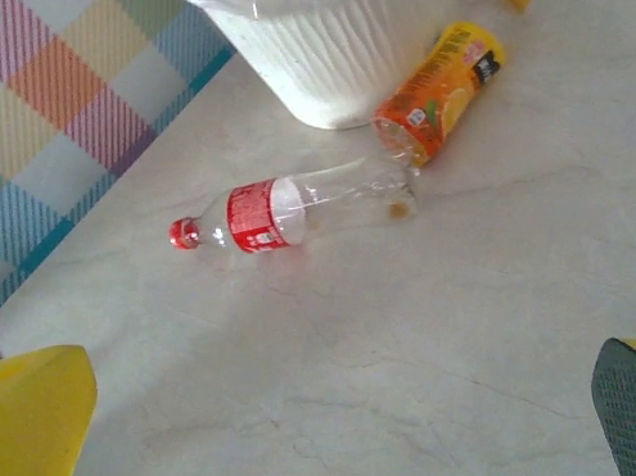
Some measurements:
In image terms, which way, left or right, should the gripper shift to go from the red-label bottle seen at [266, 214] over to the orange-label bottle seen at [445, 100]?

Right

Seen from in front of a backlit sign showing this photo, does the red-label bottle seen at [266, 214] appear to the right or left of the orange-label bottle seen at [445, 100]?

Left

